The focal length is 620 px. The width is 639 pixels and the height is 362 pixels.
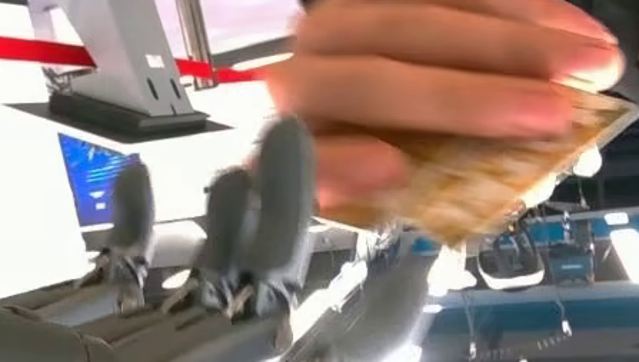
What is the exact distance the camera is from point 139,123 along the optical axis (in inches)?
46.67

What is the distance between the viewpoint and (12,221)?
273.2 cm

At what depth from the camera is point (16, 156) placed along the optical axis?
9.103 feet

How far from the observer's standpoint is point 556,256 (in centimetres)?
383.0

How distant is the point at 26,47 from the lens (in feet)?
3.788

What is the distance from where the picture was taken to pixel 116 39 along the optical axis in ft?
3.940

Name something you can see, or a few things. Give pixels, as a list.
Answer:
- card (488, 173)

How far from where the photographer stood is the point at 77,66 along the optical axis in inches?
48.29

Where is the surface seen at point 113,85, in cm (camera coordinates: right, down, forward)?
(-41.2, -19.0, 121.9)

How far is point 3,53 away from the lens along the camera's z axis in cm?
112.2
